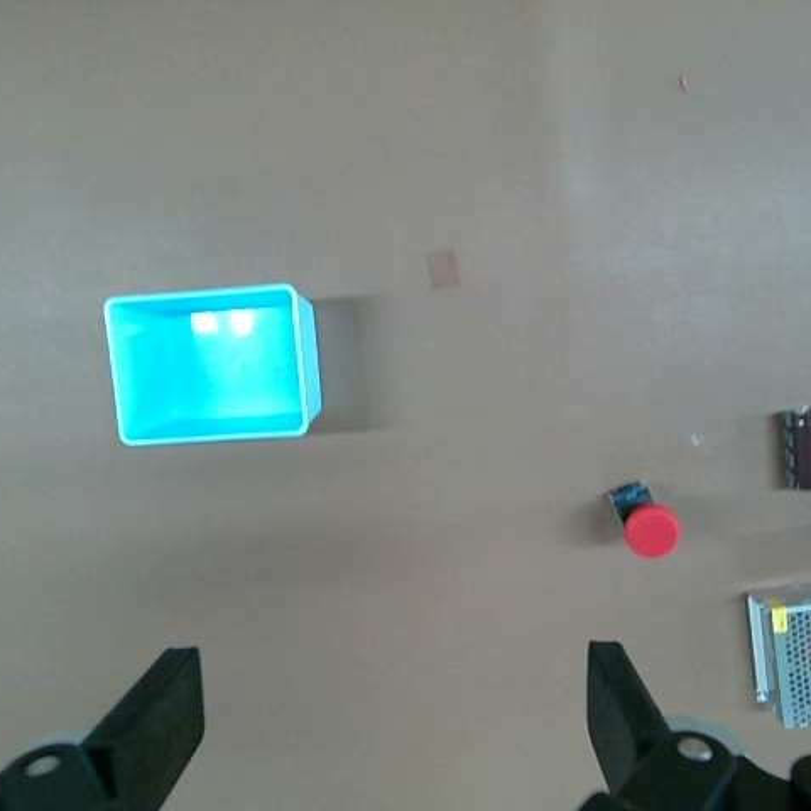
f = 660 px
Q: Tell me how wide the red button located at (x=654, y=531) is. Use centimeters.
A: It's about 3.8 cm across.
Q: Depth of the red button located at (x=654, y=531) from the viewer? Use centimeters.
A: That's 46.3 cm.
